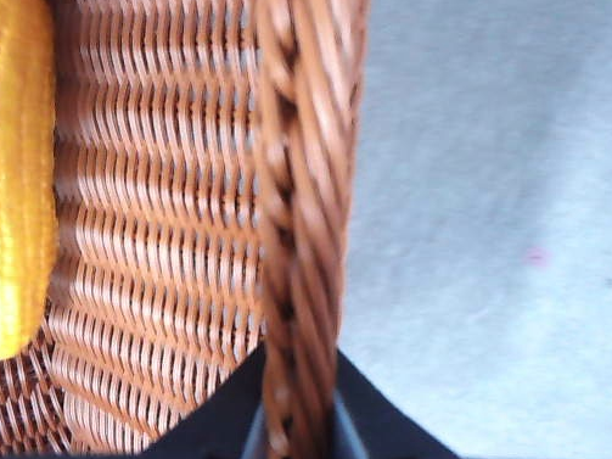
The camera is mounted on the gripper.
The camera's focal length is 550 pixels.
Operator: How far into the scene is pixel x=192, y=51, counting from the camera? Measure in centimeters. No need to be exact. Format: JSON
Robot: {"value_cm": 17}
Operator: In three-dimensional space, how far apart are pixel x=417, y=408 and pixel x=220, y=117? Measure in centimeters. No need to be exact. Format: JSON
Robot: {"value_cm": 21}
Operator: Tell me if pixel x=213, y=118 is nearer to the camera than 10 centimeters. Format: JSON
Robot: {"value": false}
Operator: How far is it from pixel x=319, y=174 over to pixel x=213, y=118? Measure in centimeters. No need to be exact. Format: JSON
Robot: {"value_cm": 9}
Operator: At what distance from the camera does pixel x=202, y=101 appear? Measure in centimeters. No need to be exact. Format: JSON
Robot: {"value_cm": 17}
